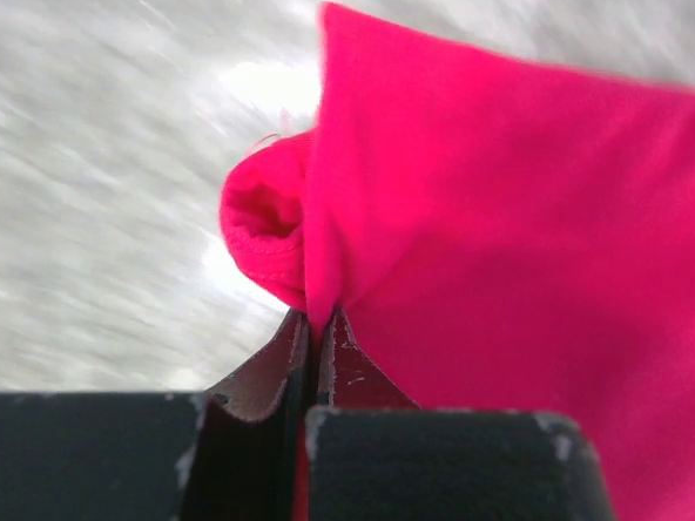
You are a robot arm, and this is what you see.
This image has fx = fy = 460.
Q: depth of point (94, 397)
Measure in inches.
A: The depth is 1.3 in.
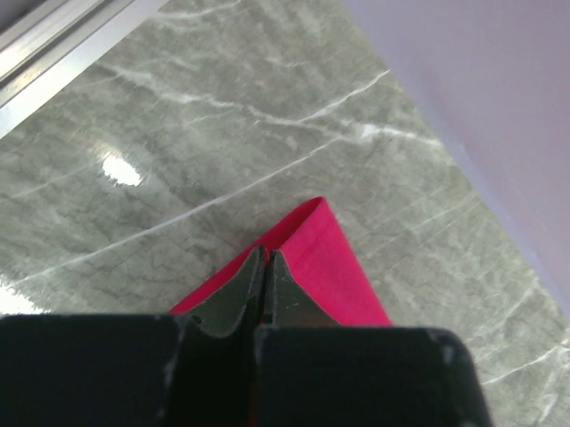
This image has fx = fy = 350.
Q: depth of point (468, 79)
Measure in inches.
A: The depth is 9.0 in.
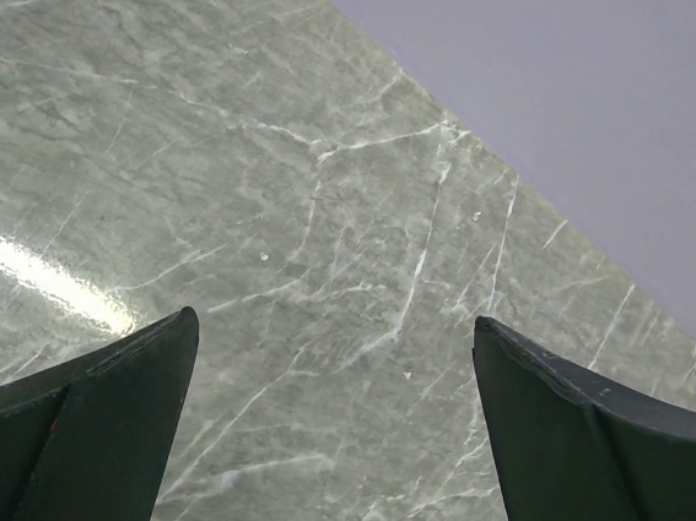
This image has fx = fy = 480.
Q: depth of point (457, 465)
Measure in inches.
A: The depth is 18.3 in.
